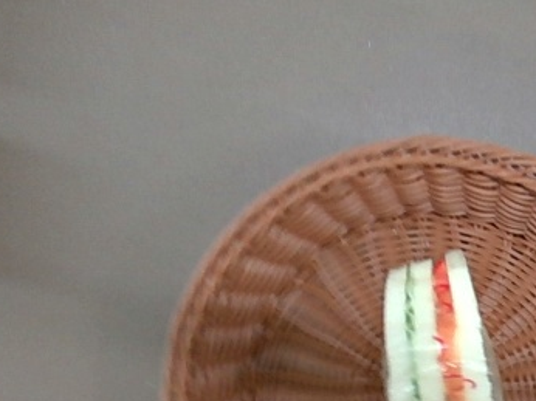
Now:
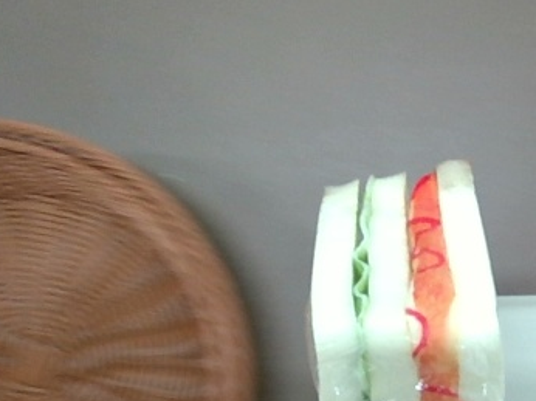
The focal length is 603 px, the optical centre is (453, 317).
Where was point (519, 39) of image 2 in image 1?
out of view
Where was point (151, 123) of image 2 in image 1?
out of view
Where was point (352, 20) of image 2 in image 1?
out of view
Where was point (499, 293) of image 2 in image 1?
out of view
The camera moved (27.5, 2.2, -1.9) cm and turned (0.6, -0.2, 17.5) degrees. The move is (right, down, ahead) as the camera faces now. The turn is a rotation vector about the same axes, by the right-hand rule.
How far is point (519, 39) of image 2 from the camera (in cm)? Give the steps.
In image 1: out of view, so can't triangulate
Estimated depth ≈ 39.8 cm
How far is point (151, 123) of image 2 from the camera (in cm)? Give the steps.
In image 1: out of view, so can't triangulate
Estimated depth ≈ 39.2 cm
